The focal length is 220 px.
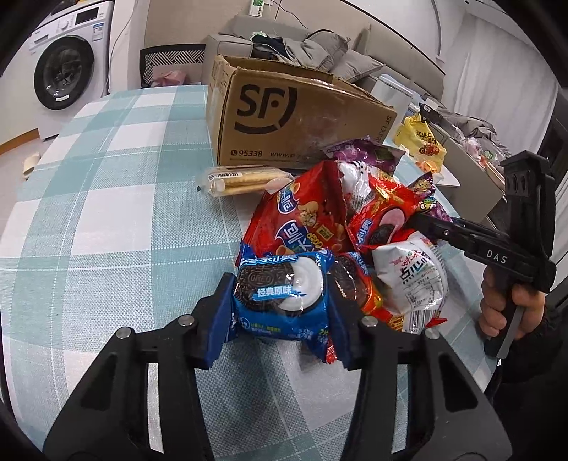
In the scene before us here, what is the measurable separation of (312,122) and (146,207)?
0.17 metres

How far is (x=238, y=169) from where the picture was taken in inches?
7.28

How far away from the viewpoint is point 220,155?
0.666 ft

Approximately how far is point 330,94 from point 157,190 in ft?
0.60

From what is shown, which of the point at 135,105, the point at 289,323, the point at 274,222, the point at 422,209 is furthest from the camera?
the point at 135,105

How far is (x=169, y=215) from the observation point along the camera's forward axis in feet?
0.54

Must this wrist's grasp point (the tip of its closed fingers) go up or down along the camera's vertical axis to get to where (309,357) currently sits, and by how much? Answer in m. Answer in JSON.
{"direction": "down", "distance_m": 0.051}

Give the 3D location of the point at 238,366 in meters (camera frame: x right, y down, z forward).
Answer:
(-0.023, 0.084, 0.106)

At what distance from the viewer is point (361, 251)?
0.15m

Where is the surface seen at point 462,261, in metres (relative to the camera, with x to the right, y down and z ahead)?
(0.264, 0.057, 0.227)

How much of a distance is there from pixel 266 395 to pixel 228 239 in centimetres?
11.4

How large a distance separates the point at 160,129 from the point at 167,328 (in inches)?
10.67

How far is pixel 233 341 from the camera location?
0.12 meters

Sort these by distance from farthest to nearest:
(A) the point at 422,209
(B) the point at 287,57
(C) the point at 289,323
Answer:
(B) the point at 287,57
(A) the point at 422,209
(C) the point at 289,323

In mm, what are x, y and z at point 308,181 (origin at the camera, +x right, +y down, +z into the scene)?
(19, -26, 134)

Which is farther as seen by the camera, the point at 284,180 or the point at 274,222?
the point at 284,180

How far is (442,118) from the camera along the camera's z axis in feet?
3.29

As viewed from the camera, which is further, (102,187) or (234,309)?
(102,187)

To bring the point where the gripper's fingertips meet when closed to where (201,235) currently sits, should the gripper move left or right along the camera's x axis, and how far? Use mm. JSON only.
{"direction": "left", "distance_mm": 58}

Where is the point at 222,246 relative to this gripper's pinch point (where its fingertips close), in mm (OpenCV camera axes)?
(-41, -17, 28)

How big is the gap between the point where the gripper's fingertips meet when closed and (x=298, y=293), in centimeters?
3.6

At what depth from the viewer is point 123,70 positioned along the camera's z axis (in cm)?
81.9

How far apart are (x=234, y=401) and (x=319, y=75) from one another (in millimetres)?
409

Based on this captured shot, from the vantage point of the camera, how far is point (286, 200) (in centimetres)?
14.2

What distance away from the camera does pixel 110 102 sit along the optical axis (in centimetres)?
28.7

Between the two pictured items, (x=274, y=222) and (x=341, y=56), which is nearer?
(x=274, y=222)

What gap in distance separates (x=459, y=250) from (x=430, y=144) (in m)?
0.65
